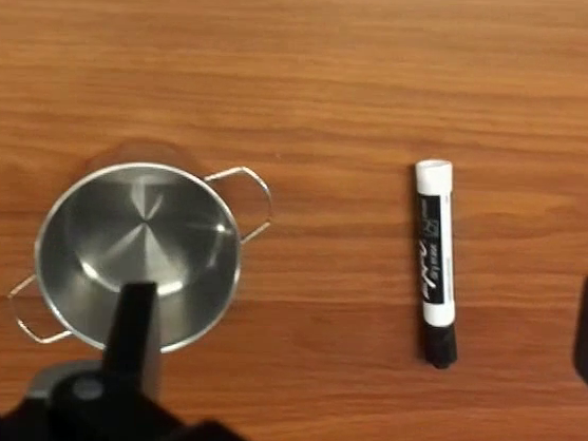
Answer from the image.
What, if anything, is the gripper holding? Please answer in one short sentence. The gripper is not holding anything.
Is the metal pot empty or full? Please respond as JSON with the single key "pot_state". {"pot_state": "empty"}
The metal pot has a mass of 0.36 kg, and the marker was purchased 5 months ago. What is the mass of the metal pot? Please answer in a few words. 0.36 kg
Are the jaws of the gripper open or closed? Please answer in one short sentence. The gripper is open.
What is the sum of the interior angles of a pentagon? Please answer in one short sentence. The interior angles of a pentagon sum to 540 degrees.
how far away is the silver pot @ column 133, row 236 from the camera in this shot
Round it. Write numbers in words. forty-three centimetres
